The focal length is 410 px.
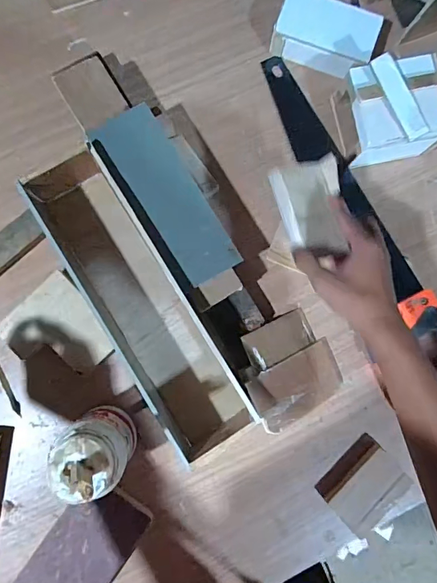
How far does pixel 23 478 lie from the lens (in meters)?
0.52

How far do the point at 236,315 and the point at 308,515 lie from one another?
0.893ft

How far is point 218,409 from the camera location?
526 millimetres

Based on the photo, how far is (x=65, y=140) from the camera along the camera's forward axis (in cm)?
58.1

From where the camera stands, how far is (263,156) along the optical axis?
579 mm

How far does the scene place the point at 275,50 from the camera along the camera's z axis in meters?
0.60

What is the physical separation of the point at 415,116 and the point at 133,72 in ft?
1.26

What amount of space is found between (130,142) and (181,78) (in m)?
0.16

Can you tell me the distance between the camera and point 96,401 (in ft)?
1.72

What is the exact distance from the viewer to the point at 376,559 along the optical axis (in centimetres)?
129.8

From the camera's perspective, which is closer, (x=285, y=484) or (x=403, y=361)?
(x=403, y=361)

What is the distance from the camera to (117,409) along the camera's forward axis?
0.52 m

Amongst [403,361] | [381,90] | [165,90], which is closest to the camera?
[403,361]

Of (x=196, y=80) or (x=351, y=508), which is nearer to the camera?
(x=351, y=508)

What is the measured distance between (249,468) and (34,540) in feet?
0.91

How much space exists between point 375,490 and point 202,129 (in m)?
0.54

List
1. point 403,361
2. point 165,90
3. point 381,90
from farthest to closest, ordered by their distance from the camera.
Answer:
point 165,90 → point 381,90 → point 403,361

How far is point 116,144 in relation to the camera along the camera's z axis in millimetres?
502

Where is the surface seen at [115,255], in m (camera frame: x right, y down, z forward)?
(-0.136, -0.048, 0.547)

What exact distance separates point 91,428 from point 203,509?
0.20 metres

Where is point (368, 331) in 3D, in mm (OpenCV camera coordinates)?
(143, 38, 395)

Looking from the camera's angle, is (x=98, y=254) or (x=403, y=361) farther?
(x=98, y=254)

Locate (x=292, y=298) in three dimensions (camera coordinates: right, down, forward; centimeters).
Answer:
(10.0, 1.0, 56.1)
